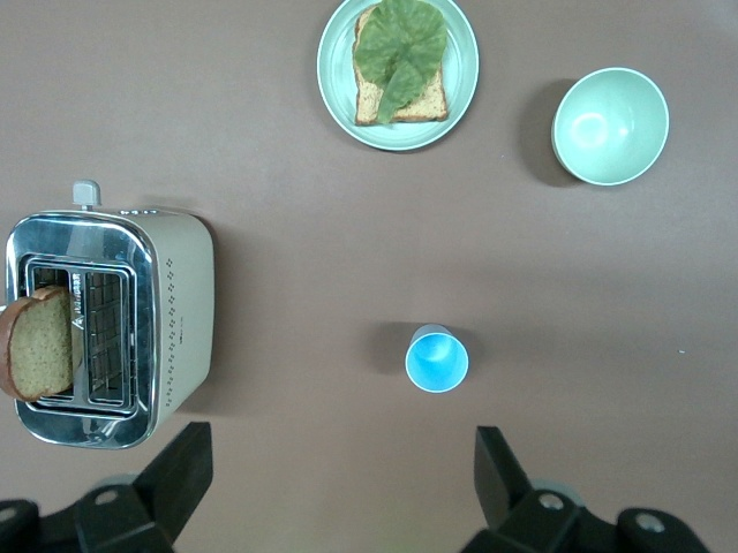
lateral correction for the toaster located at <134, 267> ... left
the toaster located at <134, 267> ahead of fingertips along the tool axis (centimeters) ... 27.9
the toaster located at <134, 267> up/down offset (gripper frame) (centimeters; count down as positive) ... -5.1
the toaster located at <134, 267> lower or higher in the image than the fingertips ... higher
